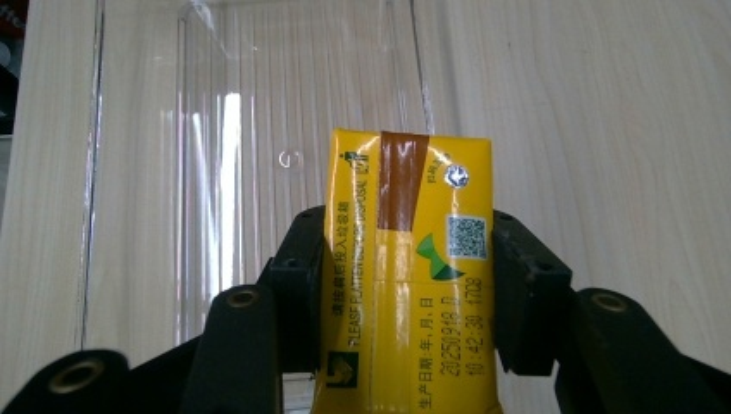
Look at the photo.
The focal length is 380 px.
<question>Camera-to-yellow drink carton at (406, 259) range (cm)? Number only.</question>
<answer>7.8</answer>
<question>Camera-to-point (330, 354) range (cm)? Number only.</question>
<answer>7.5</answer>
<question>Camera-to-point (580, 197) range (cm)? Number only.</question>
<answer>24.1</answer>
<question>Camera-to-point (588, 25) range (cm)? Number only.</question>
<answer>26.6</answer>
<question>Camera-to-point (26, 114) range (cm)? Number only.</question>
<answer>25.5</answer>
<question>Camera-to-point (592, 173) range (cm)? Number only.</question>
<answer>24.4</answer>
<question>I'd like the distance from the camera to point (481, 18). Use cm. Number only.</question>
<answer>26.7</answer>
